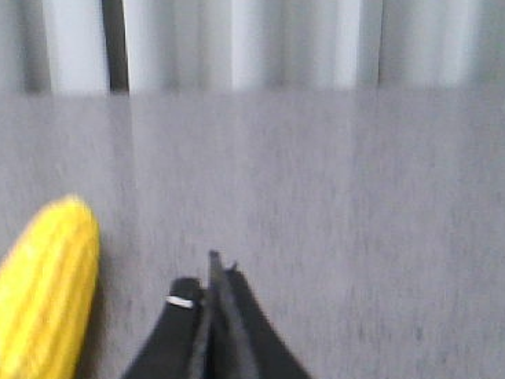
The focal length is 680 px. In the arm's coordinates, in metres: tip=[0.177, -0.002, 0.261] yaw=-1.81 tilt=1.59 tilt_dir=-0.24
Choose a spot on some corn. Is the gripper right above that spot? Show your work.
Corn: at (32, 314)
Where the gripper would land: below the image
Error right in the image: about -0.084 m
Error up in the image: about 0.152 m
Image right, in the arm's axes = (cos(yaw), sin(yaw)) = (cos(-1.81), sin(-1.81)) = (-0.237, -0.972)
Image up, in the arm's axes = (-sin(yaw), cos(yaw)) = (0.972, -0.237)
Move = error right * image right + error up * image up = -0.084 * (-0.237, -0.972) + 0.152 * (0.972, -0.237) = (0.168, 0.046) m
Goal = tip + move = (0.177, -0.002) + (0.168, 0.046) = (0.345, 0.044) m
Distance to move = sqrt(0.168^2 + 0.046^2) = 0.174 m
Lined up (within 0.02 m)? 0.174 >= 0.02, so no
